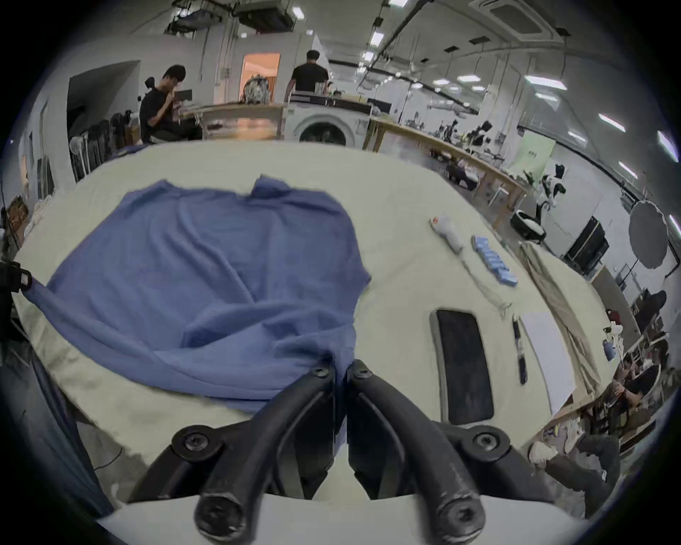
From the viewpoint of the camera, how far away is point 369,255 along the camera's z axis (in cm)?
32.7

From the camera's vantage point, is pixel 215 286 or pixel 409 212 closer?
pixel 215 286

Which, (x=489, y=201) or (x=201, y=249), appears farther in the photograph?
(x=489, y=201)

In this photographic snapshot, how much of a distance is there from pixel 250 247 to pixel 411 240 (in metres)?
0.30

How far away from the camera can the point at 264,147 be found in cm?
70.9

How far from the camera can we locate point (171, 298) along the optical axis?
0.575 feet

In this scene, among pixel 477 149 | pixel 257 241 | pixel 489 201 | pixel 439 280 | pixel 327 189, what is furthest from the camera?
pixel 489 201

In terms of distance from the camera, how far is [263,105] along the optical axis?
1116 mm

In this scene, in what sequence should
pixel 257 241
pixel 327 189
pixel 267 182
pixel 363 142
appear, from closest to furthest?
pixel 257 241, pixel 267 182, pixel 327 189, pixel 363 142

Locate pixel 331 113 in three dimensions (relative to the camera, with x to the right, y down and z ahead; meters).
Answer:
(-0.063, -1.103, 1.121)

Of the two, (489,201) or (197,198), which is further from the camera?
(489,201)

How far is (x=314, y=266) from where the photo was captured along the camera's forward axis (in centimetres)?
26.2

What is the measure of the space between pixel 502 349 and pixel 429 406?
0.17m

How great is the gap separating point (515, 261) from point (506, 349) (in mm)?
393

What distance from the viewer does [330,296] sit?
0.25 meters

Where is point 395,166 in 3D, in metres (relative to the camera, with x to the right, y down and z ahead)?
(0.243, -0.464, 0.791)

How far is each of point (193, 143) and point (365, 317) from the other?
1.20 meters

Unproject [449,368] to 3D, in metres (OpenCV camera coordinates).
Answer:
(0.131, 0.116, 0.202)

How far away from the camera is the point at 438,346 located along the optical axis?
227 mm

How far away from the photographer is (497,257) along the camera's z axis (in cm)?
41.7

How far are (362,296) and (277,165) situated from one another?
20.15 inches

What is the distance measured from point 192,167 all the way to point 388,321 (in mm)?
715

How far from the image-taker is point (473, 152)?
2973mm
